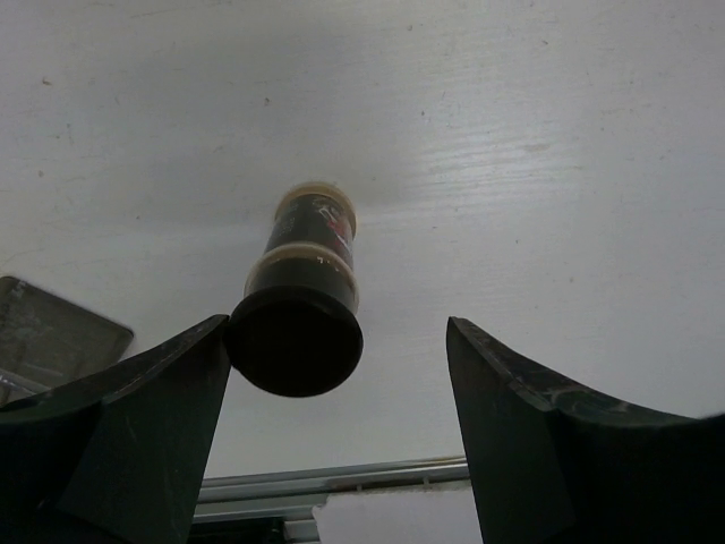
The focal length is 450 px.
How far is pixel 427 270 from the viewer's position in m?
0.237

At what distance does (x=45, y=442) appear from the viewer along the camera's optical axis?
0.061m

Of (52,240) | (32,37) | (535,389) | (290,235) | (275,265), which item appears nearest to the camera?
(535,389)

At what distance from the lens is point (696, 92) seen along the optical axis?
0.195m

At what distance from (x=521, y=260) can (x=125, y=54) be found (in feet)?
0.686

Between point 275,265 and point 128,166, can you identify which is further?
point 128,166

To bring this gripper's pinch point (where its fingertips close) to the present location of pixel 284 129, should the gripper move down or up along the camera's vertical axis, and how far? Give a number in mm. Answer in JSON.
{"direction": "up", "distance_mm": 83}

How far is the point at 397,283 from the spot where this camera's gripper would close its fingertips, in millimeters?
97

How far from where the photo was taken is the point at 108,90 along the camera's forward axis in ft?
0.630

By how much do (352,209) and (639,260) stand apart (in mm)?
156

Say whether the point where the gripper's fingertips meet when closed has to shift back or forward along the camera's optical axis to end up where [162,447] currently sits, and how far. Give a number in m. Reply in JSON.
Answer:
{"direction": "back", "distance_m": 0.053}

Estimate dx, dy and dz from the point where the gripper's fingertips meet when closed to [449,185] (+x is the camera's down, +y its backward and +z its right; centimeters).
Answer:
(-6.1, -6.5, 5.1)

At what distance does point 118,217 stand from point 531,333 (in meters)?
0.233

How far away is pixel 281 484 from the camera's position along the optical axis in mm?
325

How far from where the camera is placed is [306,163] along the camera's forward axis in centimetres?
20.9

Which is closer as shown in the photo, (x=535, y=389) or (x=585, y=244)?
(x=535, y=389)

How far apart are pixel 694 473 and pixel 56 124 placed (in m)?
0.245

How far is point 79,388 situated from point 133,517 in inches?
1.06

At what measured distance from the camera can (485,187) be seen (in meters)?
0.215

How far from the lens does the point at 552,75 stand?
0.627 feet

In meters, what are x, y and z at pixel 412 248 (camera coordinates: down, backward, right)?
(-0.014, -0.231, 0.030)

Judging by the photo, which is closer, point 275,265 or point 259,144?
point 275,265

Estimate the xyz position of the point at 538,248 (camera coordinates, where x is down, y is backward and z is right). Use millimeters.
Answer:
(-14, -231, 96)

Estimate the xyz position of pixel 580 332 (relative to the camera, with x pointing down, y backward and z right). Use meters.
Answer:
(0.033, -0.258, 0.132)

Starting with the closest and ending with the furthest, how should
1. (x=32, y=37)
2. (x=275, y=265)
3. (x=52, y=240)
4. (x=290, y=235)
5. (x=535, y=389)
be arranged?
(x=535, y=389) < (x=275, y=265) < (x=290, y=235) < (x=32, y=37) < (x=52, y=240)

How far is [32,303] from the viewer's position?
22.8cm

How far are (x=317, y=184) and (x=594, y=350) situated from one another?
0.191 meters
